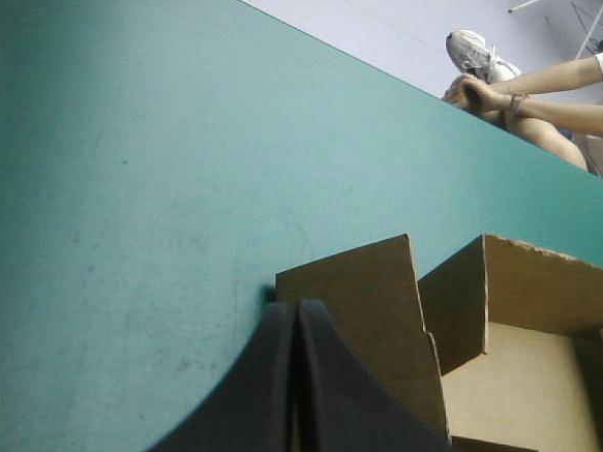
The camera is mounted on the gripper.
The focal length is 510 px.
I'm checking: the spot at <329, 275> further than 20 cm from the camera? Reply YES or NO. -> YES
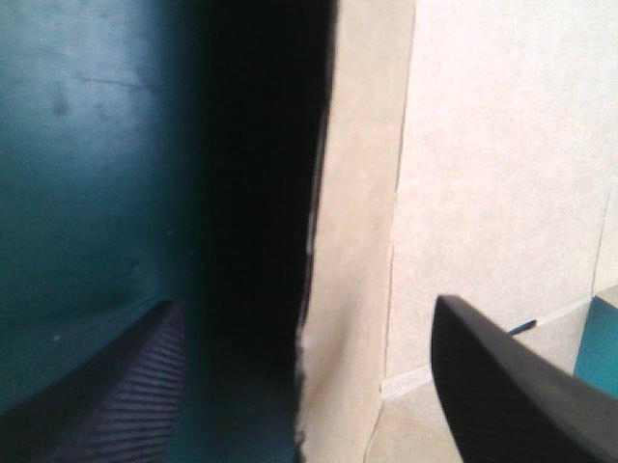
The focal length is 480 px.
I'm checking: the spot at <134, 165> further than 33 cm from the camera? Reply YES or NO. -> NO
